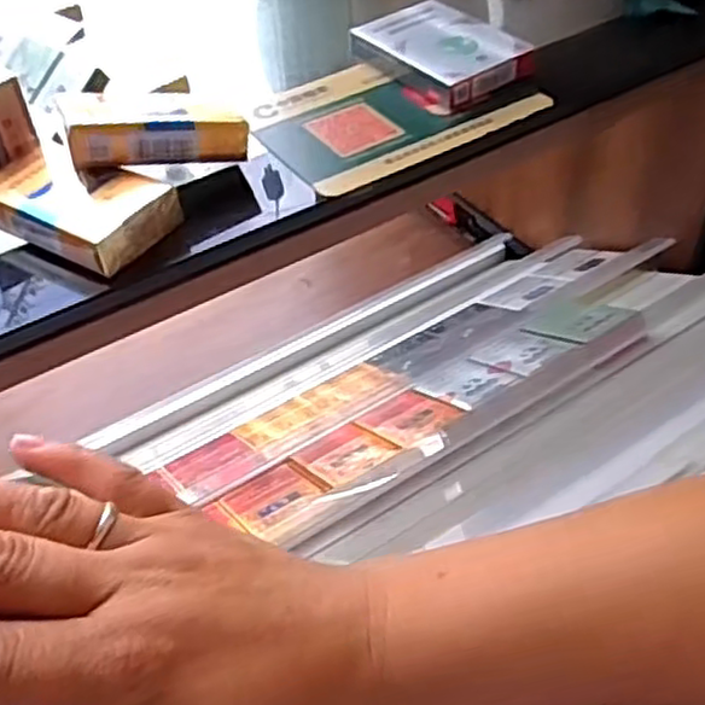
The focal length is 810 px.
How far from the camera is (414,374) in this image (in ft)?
2.125

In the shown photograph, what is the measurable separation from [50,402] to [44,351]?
50.9 centimetres

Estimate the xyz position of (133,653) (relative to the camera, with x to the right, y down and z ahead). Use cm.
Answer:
(-5.6, 7.7, 20.5)

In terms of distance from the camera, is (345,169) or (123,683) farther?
(345,169)

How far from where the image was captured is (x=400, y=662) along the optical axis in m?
0.235

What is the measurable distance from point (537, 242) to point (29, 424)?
1.922 feet

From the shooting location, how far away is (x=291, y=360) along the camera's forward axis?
779mm

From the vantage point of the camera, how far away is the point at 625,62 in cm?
74.9

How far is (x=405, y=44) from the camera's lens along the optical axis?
497 mm

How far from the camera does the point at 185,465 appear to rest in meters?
0.626

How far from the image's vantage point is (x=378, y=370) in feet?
2.285

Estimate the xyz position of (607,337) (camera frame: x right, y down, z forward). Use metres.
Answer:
(0.187, -0.011, 0.592)

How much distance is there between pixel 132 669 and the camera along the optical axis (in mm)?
204

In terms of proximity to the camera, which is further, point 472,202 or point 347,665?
point 472,202

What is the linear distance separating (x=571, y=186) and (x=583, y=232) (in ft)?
0.157

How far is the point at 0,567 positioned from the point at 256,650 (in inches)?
2.79

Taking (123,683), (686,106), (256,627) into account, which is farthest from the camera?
(686,106)

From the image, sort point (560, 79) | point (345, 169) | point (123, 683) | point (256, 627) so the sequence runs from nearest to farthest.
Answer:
point (123, 683), point (256, 627), point (345, 169), point (560, 79)

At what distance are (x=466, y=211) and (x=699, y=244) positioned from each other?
334 mm

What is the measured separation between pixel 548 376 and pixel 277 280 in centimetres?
47.6

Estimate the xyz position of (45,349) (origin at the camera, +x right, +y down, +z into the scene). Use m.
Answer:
(-0.146, -0.001, 0.388)

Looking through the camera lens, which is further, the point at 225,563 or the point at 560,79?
the point at 560,79

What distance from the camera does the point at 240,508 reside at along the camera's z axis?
0.533 metres
